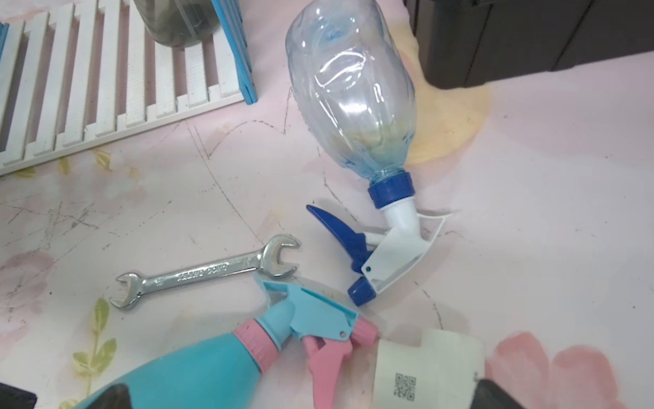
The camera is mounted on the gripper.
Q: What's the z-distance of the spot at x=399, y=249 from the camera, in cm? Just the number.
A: 25.2
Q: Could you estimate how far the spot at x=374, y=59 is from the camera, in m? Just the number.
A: 0.236
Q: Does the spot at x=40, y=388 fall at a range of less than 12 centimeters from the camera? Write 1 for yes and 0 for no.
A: 0
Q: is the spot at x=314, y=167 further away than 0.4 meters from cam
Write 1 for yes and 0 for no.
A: 0
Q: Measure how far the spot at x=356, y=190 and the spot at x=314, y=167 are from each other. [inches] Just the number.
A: 1.6
